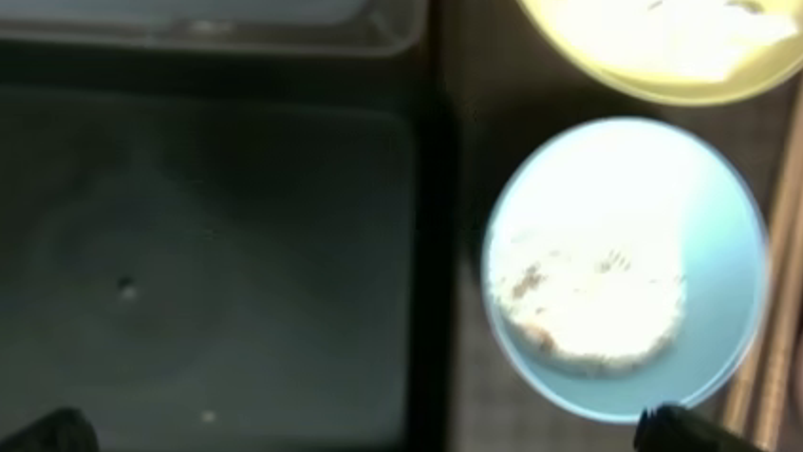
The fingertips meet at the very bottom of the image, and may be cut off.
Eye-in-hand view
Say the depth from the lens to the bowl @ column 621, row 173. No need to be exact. 27 centimeters
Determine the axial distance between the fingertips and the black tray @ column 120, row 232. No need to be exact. 16 centimeters
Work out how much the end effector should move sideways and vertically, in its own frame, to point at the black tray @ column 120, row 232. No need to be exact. left: 10 centimeters / down: 5 centimeters
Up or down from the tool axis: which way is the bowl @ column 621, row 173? down
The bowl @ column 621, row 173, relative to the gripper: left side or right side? right
